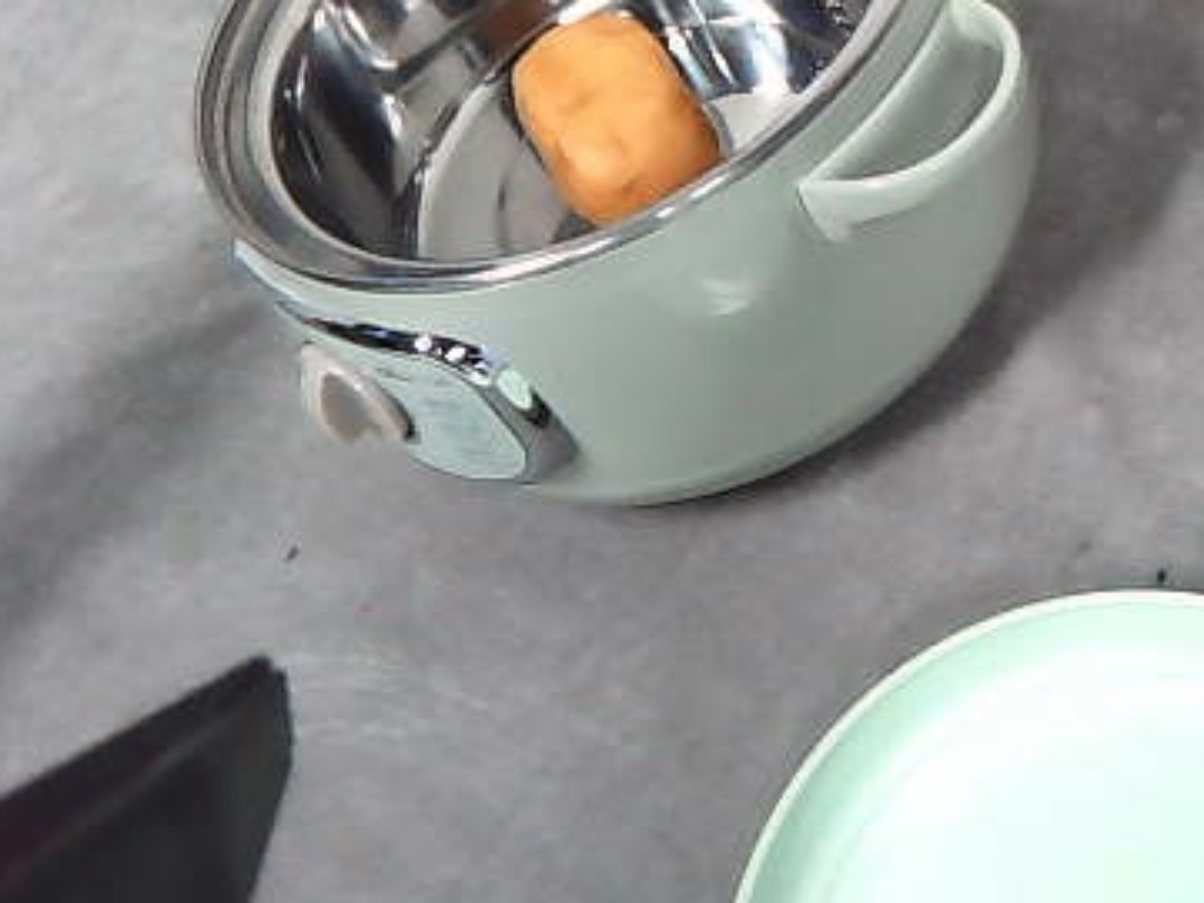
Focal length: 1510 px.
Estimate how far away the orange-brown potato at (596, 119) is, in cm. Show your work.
Actual span ≈ 4.9 cm
Edges: (541, 151), (677, 73)
Apparent span = sqrt((677 - 541)^2 + (151 - 73)^2) = 157 px
Distance = focal length * actual span / apparent span = 1510 * 4.9 / 157 = 47.1 cm
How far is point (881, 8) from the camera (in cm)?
39.1
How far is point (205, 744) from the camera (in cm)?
10.6
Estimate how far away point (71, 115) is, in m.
0.74
